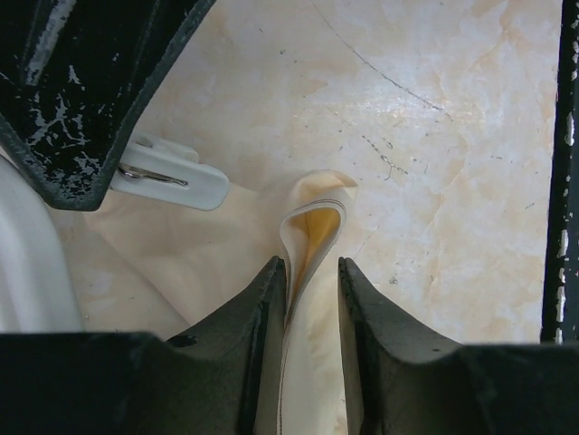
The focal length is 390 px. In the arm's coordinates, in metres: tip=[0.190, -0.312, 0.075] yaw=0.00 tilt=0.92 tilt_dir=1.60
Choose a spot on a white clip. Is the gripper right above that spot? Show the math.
White clip: pixel (170, 177)
Spot straight below the gripper: (312, 264)
Gap right in the image ≈ -0.042 m
Gap up in the image ≈ 0.030 m
Image right, in the arm's axes = (cos(yaw), sin(yaw)) = (cos(0.00), sin(0.00)) = (1.000, 0.000)
Image up, in the arm's axes = (-sin(yaw), cos(yaw)) = (0.000, 1.000)
Move = gap right × image right + gap up × image up = -0.042 × (1.000, 0.000) + 0.030 × (0.000, 1.000) = (-0.042, 0.030) m
New position = tip + move = (0.190, -0.312) + (-0.042, 0.030) = (0.148, -0.282) m
Distance to move = √((-0.042)² + 0.030²) = 0.052 m
Lined up (within 0.02 m)? 0.052 ≥ 0.02, so no
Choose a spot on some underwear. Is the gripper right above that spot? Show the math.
Underwear: pixel (315, 227)
Spot straight below the gripper: (312, 264)
Gap right in the image ≈ 0.001 m
Gap up in the image ≈ 0.016 m
Image right, in the arm's axes = (cos(yaw), sin(yaw)) = (cos(0.00), sin(0.00)) = (1.000, 0.000)
Image up, in the arm's axes = (-sin(yaw), cos(yaw)) = (0.000, 1.000)
Move = gap right × image right + gap up × image up = 0.001 × (1.000, 0.000) + 0.016 × (0.000, 1.000) = (0.001, 0.016) m
New position = tip + move = (0.190, -0.312) + (0.001, 0.016) = (0.191, -0.296) m
Distance to move = √(0.001² + 0.016²) = 0.016 m
Lined up (within 0.02 m)? 0.016 < 0.02, so yes
